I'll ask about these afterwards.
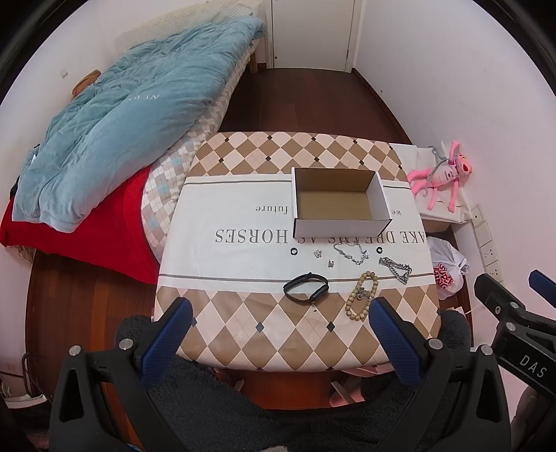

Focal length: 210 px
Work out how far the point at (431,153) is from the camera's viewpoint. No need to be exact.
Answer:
Approximately 0.84 meters.
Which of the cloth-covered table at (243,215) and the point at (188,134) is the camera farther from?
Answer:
The point at (188,134), it's more distant.
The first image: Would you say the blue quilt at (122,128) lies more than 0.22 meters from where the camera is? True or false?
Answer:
true
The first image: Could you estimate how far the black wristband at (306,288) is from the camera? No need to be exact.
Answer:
I'd estimate 0.37 meters.
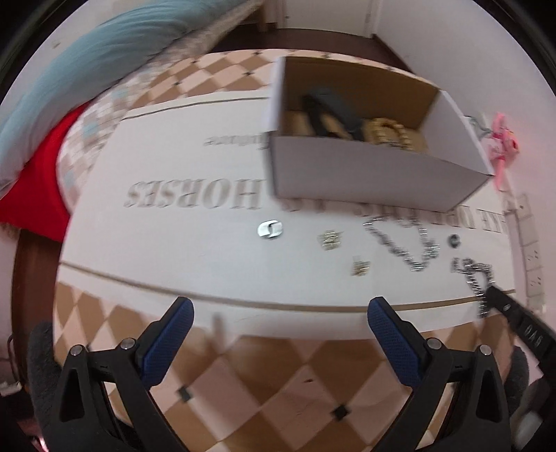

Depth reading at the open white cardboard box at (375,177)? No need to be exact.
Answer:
0.13 meters from the camera.
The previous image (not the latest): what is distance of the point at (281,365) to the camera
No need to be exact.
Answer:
About 0.31 meters from the camera.
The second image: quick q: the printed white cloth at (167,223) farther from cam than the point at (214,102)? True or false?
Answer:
false
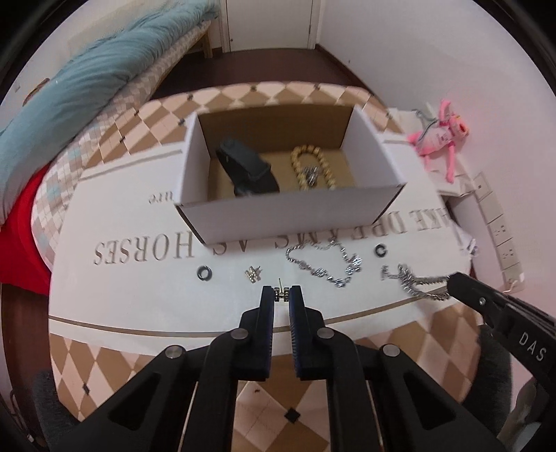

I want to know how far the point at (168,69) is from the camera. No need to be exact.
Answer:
Somewhere near 0.54 meters.
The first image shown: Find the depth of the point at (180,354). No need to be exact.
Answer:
0.31 meters.
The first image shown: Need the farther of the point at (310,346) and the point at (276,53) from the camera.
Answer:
That would be the point at (276,53).
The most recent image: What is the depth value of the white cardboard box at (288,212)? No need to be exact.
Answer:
Its depth is about 0.17 meters.
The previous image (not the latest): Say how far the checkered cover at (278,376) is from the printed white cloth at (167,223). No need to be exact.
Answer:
Somewhere around 0.15 meters.
